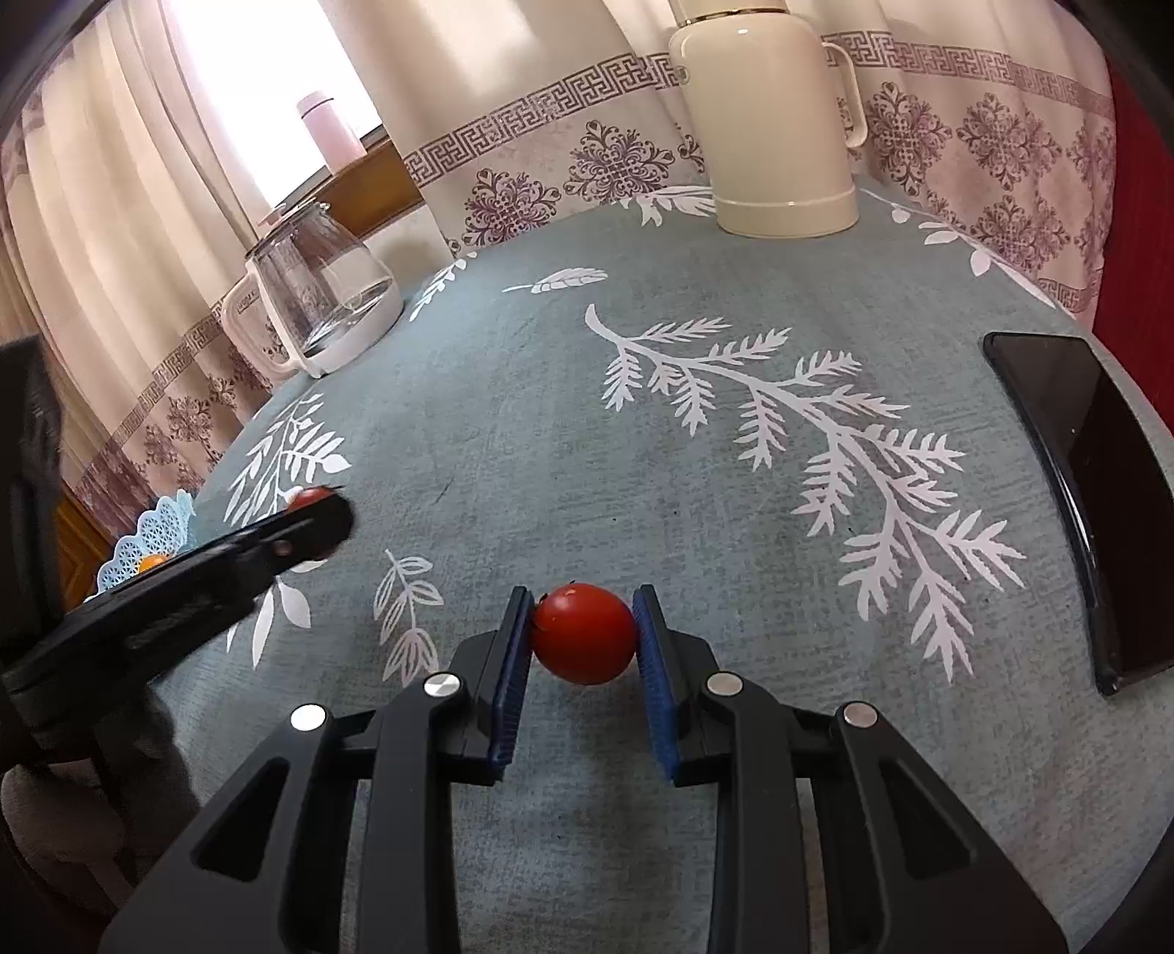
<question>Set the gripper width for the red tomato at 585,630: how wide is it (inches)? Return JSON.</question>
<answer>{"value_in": 1.1}</answer>
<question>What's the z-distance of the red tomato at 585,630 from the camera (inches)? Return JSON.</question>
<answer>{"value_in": 4.2}</answer>
